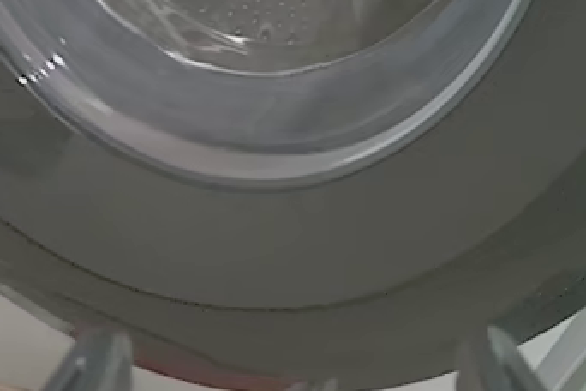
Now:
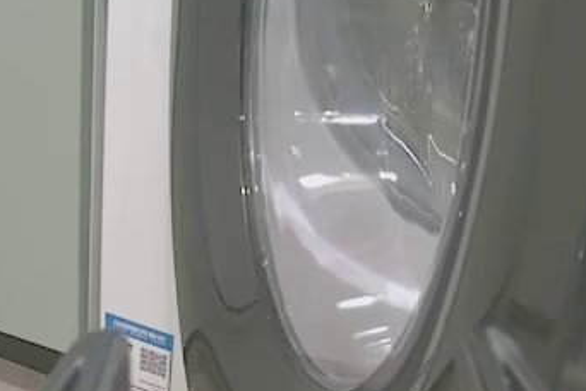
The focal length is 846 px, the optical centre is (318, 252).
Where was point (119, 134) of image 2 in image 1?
out of view
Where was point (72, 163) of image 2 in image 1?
out of view
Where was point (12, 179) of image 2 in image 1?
out of view
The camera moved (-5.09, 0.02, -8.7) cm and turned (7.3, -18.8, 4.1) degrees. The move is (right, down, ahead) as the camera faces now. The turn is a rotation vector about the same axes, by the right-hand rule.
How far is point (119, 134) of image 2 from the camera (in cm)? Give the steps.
Match in image 1: out of view, so can't triangulate
Estimated depth ~ 65.0 cm
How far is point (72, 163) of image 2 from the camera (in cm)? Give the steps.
Match in image 1: out of view, so can't triangulate
Estimated depth ~ 68.1 cm
